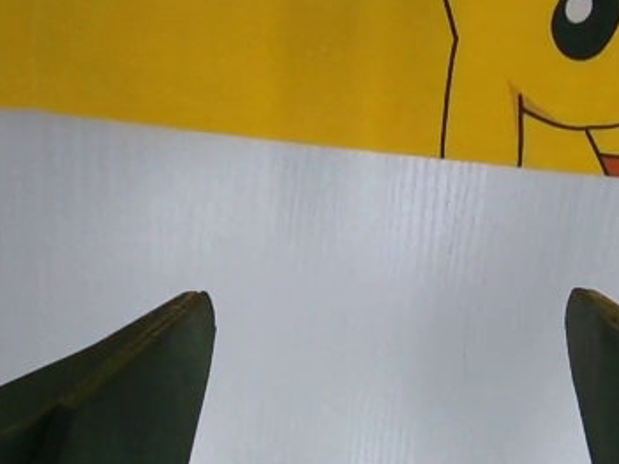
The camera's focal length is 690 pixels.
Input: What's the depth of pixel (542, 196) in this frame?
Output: 0.268 m
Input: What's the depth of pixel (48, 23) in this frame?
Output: 0.211 m
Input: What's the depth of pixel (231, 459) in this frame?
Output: 0.294 m
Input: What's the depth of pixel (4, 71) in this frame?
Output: 0.215 m
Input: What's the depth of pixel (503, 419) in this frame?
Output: 0.315 m
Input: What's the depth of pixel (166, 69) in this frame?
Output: 0.223 m
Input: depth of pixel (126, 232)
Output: 0.244 m
